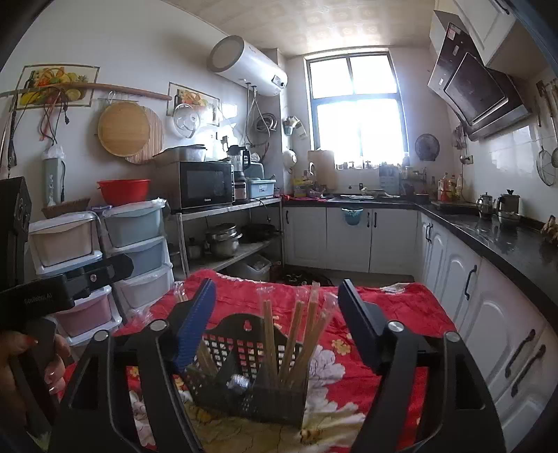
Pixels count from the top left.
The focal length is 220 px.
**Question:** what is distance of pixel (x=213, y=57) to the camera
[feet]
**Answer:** 4.5ft

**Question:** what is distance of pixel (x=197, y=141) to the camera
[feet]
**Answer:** 4.9ft

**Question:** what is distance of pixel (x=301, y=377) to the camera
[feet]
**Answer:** 0.7ft

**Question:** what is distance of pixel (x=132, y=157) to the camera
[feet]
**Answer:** 3.3ft

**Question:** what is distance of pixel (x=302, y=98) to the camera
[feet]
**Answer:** 7.4ft

